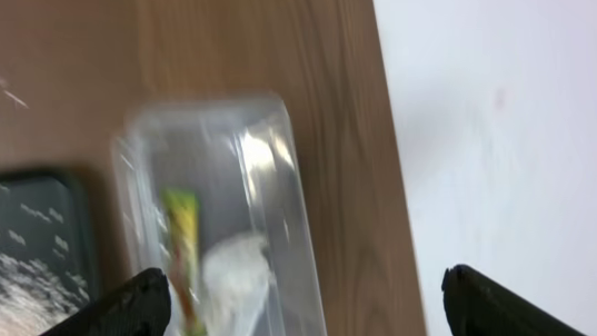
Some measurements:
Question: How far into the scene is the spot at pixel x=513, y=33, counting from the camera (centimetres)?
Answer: about 41.0 centimetres

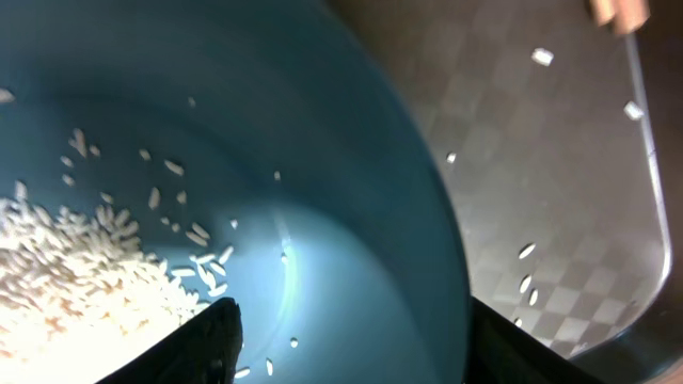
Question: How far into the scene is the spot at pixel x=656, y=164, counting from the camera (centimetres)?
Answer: about 12.6 centimetres

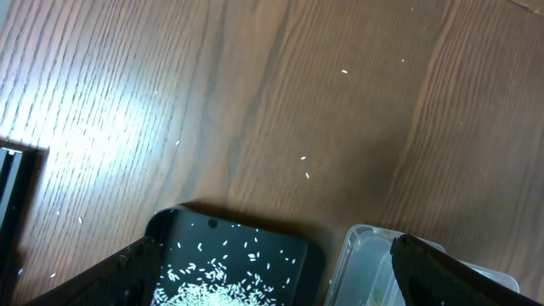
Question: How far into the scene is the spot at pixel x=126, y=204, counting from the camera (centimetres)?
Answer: about 29.5 centimetres

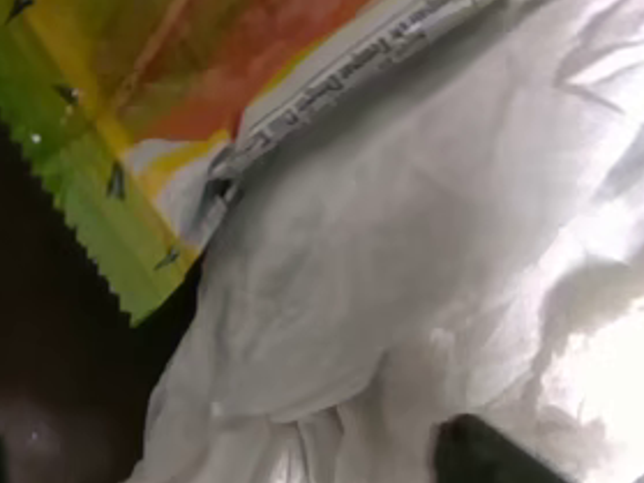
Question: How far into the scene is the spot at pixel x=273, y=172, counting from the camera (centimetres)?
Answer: about 9.0 centimetres

